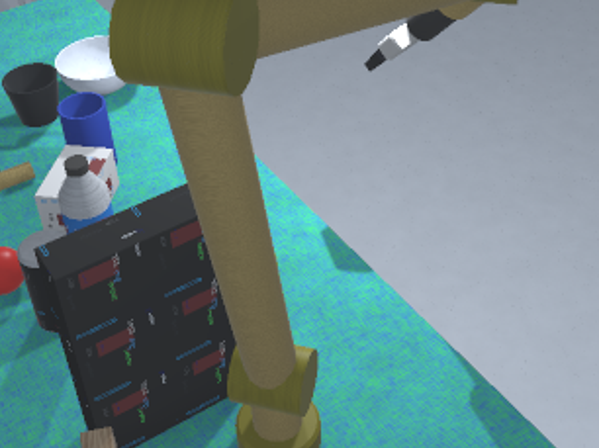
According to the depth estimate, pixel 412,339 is 1.141 m from the camera.
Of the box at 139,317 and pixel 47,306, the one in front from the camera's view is the box at 139,317.
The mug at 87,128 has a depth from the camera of 1.337 m.
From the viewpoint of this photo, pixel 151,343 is 0.959 m away.
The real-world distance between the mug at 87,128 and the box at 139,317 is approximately 0.494 m.
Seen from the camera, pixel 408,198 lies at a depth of 2.494 m.
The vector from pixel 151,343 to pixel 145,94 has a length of 0.700 m.
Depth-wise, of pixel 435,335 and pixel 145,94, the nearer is pixel 435,335.
